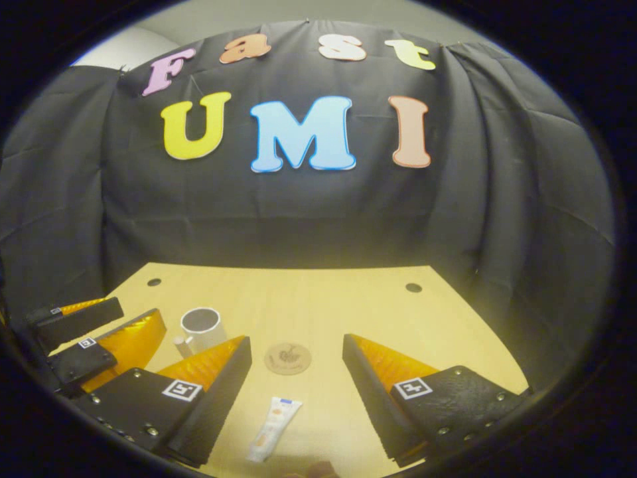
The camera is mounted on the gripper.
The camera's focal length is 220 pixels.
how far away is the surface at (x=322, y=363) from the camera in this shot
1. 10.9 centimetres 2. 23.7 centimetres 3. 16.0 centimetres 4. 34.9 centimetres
4.
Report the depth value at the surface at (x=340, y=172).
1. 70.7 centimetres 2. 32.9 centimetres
1.
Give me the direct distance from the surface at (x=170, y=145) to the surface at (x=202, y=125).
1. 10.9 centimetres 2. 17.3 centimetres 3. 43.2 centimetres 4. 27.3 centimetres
2.
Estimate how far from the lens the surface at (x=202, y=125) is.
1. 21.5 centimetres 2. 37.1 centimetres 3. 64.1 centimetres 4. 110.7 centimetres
3.
